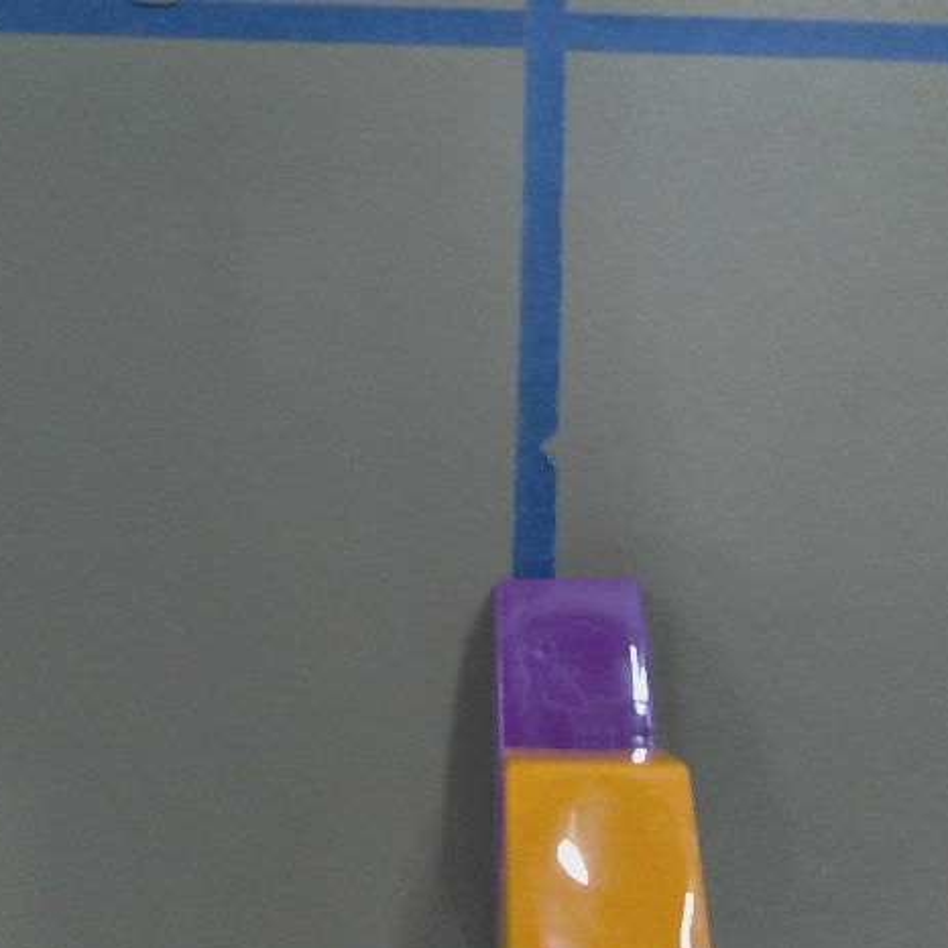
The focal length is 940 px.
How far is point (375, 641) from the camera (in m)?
0.214
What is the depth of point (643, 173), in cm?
22.8
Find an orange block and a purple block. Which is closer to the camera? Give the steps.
Orange block: at (601, 843), depth ≈ 15.4 cm
Purple block: at (570, 635), depth ≈ 19.0 cm
Comparison: 15.4 < 19.0
Closer to the camera: orange block
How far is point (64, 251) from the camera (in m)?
0.221
